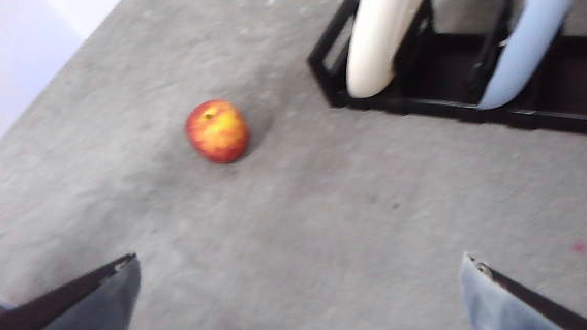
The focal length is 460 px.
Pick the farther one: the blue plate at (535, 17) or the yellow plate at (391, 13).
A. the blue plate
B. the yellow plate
B. the yellow plate
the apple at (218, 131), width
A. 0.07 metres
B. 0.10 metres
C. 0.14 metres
A. 0.07 metres
